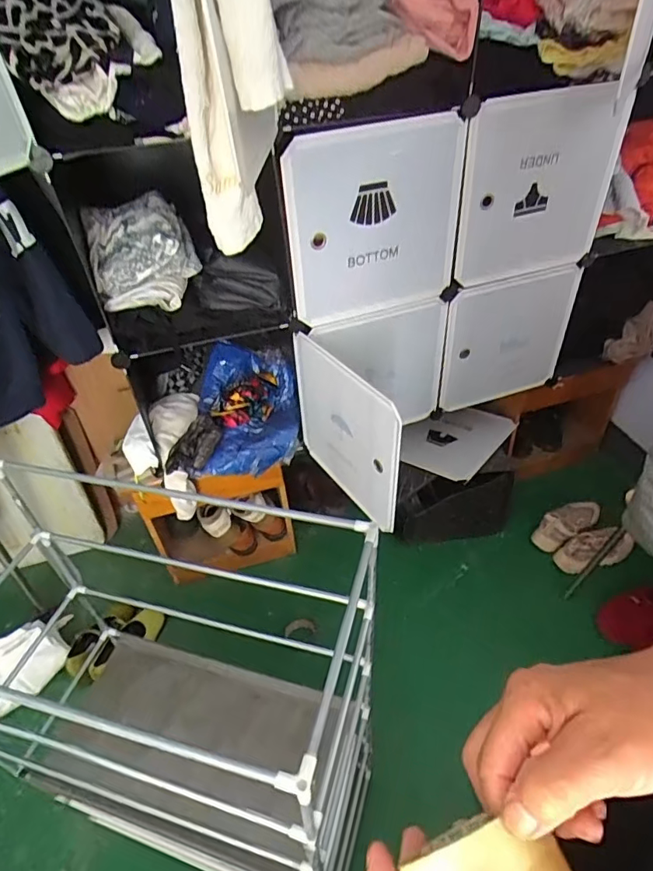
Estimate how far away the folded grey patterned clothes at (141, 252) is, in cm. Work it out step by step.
Opposite edges: (145, 193), (175, 311)
True span parallel to the image plane ≈ 24.5 cm
Span in pixels = sqrt((175 - 145)^2 + (311 - 193)^2) = 122 px
Focal length ≈ 510 px
Distance from the camera = focal length * true span / span in pixels = 510 * 24.5 / 122 = 102.4 cm
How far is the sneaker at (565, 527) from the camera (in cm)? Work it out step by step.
Opposite edges: (533, 545), (596, 502)
True span parallel to the image plane ≈ 24.5 cm
Span in pixels = sqrt((596 - 533)^2 + (545 - 502)^2) = 76 px
Distance from the camera = focal length * true span / span in pixels = 510 * 24.5 / 76 = 164.4 cm
